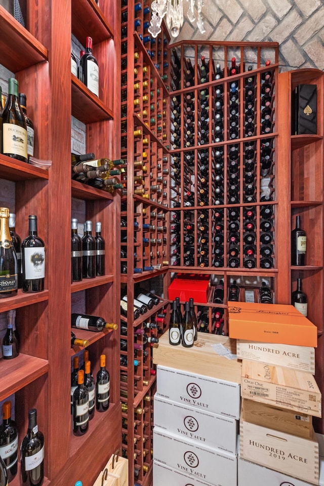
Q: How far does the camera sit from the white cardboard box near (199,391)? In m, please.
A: From where the picture was taken, the white cardboard box near (199,391) is about 1.64 meters away.
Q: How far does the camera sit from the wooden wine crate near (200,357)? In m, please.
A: From where the picture was taken, the wooden wine crate near (200,357) is about 1.67 meters away.
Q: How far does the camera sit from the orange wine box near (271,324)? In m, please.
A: From where the picture was taken, the orange wine box near (271,324) is about 1.50 meters away.
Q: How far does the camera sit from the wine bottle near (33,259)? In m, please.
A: From where the picture was taken, the wine bottle near (33,259) is about 0.97 meters away.
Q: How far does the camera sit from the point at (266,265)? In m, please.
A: From where the picture was taken, the point at (266,265) is about 1.91 meters away.
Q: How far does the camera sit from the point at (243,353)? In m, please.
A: From where the picture was taken, the point at (243,353) is about 1.57 meters away.
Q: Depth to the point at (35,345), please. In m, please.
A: Measured from the camera, the point at (35,345) is 1.04 meters away.
